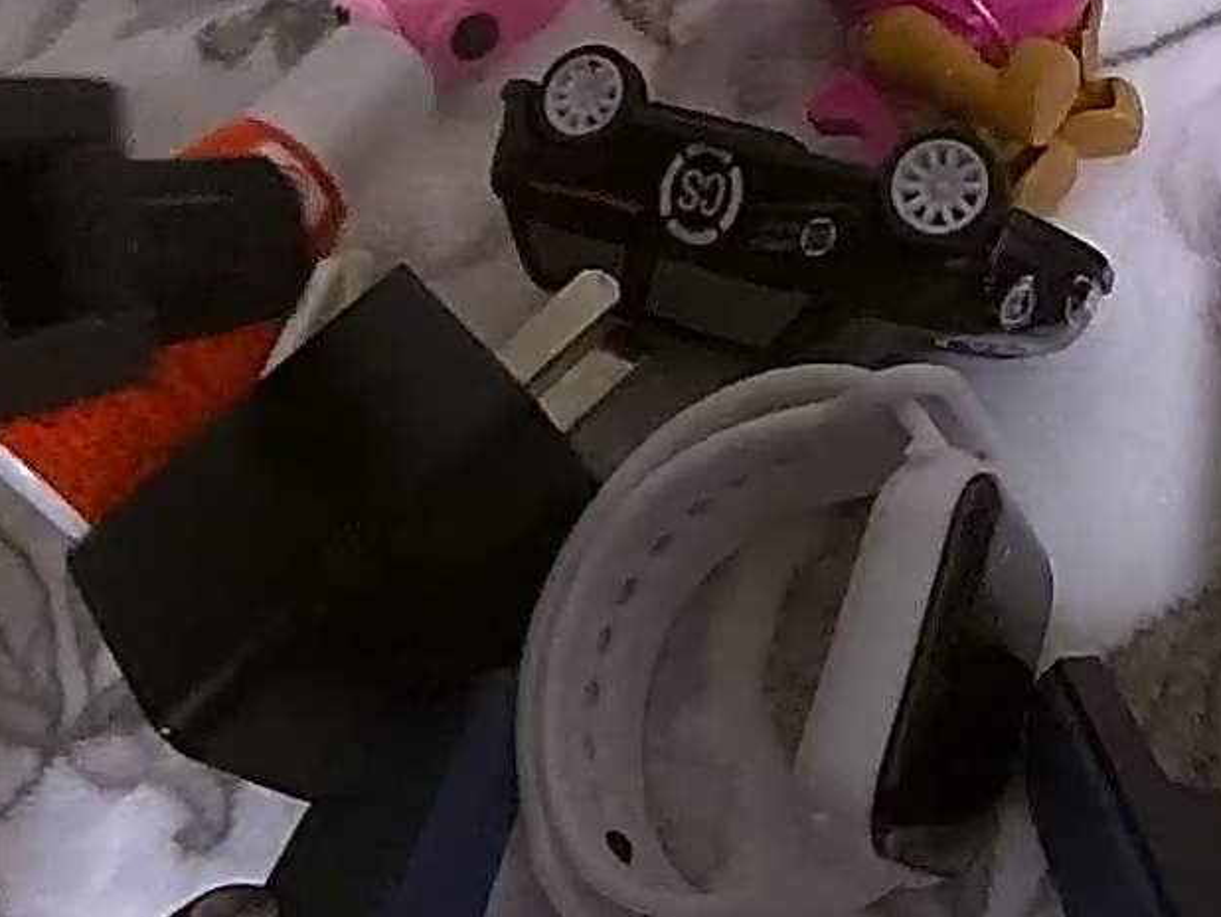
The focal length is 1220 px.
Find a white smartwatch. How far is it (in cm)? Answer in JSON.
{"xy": [909, 744], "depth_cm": 9.8}
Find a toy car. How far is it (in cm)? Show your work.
Position in the image: (733, 234)
Edges: (495, 157), (1097, 300)
Apparent size = sqrt((1097 - 495)**2 + (300 - 157)**2) = 619 px
Actual size ~ 7.1 cm
Depth = focal length * actual size / apparent size = 1220 * 7.1 / 619 = 14.0 cm
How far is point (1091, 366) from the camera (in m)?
0.14
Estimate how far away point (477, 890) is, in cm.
9.9
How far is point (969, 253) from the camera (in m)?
0.12
